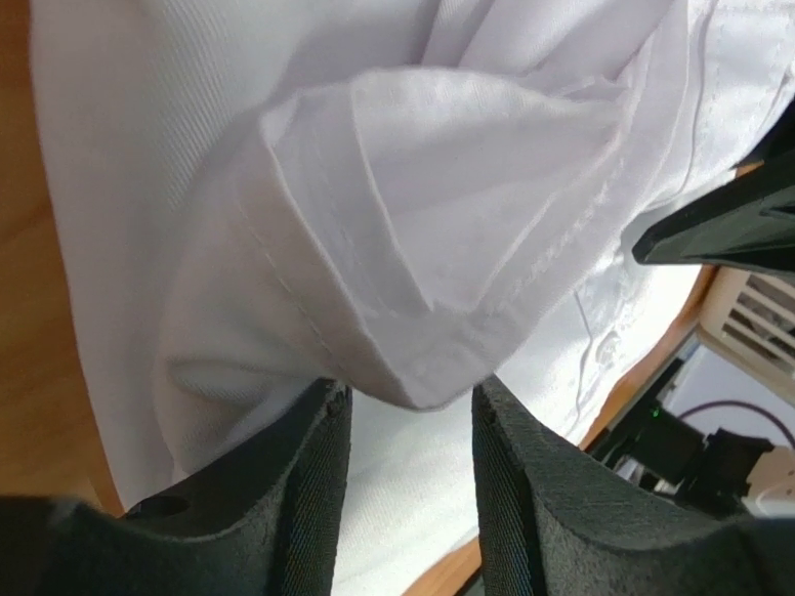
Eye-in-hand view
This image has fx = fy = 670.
Let me know the depth of the white cloth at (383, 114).
A) 0.26 m B) 0.11 m C) 0.17 m D) 0.41 m
B
